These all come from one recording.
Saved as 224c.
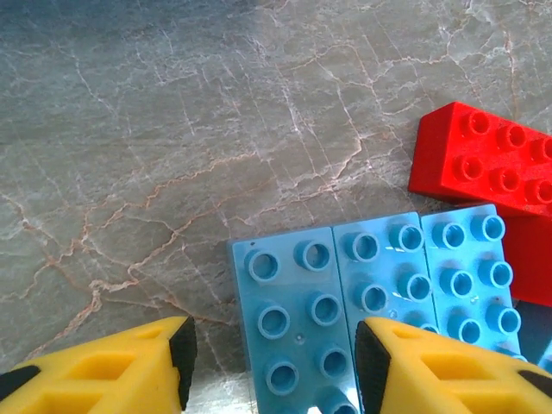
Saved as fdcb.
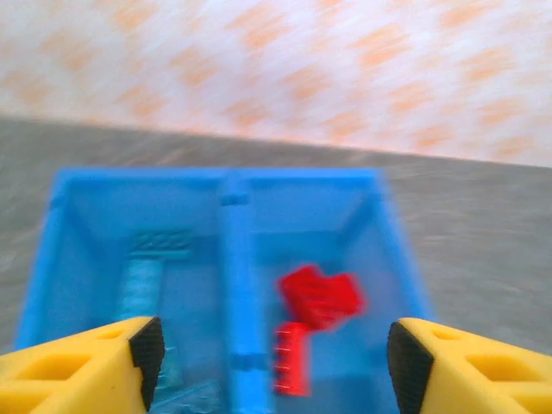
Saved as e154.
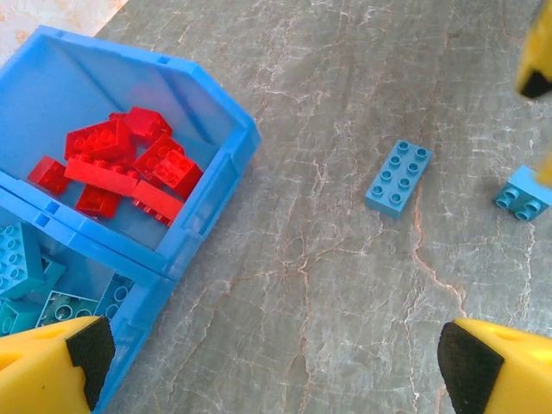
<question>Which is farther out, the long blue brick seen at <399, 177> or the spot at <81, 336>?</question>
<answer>The long blue brick seen at <399, 177>.</answer>
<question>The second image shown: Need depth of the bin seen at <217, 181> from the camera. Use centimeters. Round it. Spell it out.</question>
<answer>Thirty-two centimetres.</answer>
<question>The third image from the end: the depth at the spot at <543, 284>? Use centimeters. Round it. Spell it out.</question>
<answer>Twelve centimetres.</answer>
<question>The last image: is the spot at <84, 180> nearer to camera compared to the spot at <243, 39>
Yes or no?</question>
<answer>Yes.</answer>
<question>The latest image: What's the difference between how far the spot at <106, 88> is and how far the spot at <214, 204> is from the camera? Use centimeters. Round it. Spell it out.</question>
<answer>Seven centimetres.</answer>
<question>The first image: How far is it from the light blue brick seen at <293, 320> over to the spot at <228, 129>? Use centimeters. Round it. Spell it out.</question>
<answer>Seven centimetres.</answer>
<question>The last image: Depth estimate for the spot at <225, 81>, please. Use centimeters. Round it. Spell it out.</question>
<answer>Forty-one centimetres.</answer>
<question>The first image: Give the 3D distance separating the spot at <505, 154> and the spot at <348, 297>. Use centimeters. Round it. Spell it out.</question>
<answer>Eight centimetres.</answer>
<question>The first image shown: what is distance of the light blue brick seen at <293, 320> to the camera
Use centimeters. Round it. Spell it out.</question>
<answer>Ten centimetres.</answer>
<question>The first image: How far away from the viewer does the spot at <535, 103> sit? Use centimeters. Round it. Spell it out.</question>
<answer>Fifteen centimetres.</answer>
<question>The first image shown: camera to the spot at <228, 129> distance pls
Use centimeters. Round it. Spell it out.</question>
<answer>Twelve centimetres.</answer>
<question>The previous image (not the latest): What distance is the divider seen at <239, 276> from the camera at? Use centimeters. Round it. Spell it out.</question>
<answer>Twenty-seven centimetres.</answer>
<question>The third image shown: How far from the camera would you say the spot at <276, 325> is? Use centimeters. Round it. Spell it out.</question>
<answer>Twenty-eight centimetres.</answer>
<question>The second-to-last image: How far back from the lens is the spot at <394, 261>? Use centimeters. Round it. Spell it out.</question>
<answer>Thirty-one centimetres.</answer>
